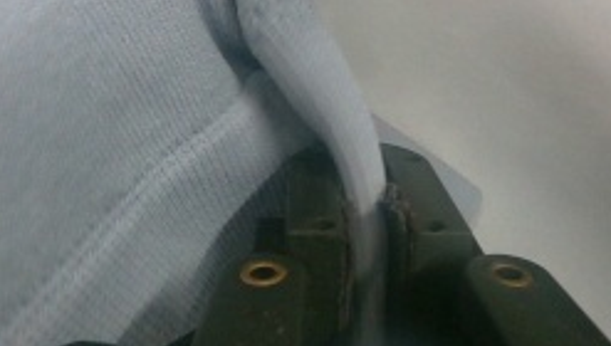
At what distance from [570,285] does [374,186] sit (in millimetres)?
82

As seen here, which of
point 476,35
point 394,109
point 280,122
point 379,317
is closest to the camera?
point 379,317

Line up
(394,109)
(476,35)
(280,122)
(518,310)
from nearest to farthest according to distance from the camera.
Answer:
(518,310) < (280,122) < (394,109) < (476,35)

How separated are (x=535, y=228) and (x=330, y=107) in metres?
0.083

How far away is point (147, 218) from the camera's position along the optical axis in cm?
9.8

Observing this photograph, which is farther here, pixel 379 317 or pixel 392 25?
pixel 392 25

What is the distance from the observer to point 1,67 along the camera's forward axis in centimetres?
9.9

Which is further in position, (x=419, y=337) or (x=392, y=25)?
(x=392, y=25)

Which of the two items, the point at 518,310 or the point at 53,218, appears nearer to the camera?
the point at 518,310

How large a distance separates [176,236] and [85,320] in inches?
0.83

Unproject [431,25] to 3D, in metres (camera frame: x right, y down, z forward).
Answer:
(0.040, -0.047, 0.170)

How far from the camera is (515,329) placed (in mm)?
61

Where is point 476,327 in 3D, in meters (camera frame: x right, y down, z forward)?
(0.021, 0.019, 0.066)

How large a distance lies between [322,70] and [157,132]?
0.113ft

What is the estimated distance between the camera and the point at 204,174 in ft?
0.346

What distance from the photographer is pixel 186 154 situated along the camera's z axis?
105mm

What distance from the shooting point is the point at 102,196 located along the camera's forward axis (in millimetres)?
98

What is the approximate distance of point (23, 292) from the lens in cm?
9.1

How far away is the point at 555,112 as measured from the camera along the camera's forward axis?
16.9cm

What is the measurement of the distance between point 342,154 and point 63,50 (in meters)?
0.058

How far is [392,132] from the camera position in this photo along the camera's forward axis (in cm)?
14.8

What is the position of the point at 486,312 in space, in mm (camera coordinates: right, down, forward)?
(22, 17, 65)
